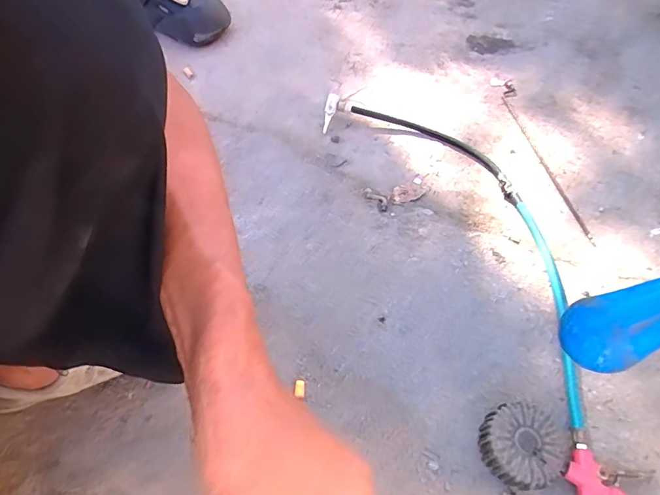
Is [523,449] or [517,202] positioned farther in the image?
[517,202]

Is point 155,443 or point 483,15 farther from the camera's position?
point 483,15

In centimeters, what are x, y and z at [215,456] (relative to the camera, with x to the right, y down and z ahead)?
(-5.3, 9.6, 20.3)

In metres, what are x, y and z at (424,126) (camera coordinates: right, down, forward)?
(0.144, -0.185, 0.672)

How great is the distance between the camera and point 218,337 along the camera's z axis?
0.757ft

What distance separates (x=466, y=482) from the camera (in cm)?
41.4

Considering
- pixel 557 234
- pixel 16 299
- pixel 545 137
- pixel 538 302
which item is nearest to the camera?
pixel 16 299

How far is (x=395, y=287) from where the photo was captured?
20.66 inches

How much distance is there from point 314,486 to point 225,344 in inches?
3.18

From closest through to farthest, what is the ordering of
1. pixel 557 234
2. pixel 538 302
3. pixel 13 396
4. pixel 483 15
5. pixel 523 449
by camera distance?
pixel 523 449, pixel 13 396, pixel 538 302, pixel 557 234, pixel 483 15

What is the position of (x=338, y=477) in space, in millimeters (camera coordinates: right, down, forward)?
(4, 111, 214)

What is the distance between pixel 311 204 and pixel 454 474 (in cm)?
36.1

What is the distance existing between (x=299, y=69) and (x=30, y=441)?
2.172 ft

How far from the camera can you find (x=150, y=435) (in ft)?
1.492

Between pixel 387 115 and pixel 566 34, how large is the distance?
391 mm

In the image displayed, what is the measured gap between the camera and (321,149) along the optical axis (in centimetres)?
67.0

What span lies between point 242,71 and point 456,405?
2.226ft

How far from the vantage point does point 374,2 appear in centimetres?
89.3

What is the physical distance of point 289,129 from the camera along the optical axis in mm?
711

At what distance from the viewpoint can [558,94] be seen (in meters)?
0.702

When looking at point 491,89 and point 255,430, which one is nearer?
point 255,430

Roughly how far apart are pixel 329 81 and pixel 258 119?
0.460 ft

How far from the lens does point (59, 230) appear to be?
178 millimetres
